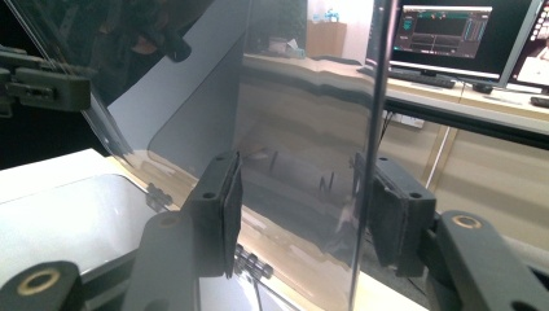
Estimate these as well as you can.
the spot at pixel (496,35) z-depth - 46.7 inches
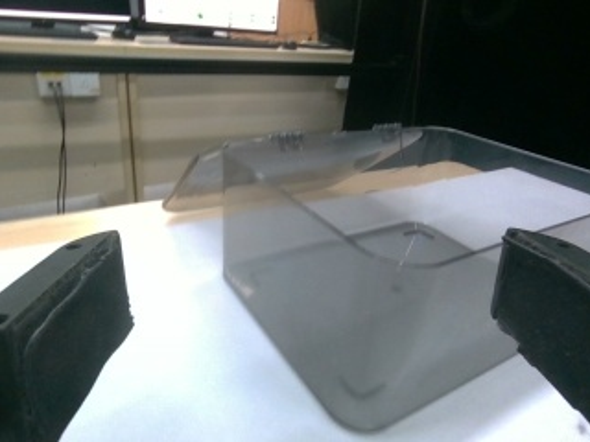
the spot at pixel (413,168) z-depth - 15.2 inches
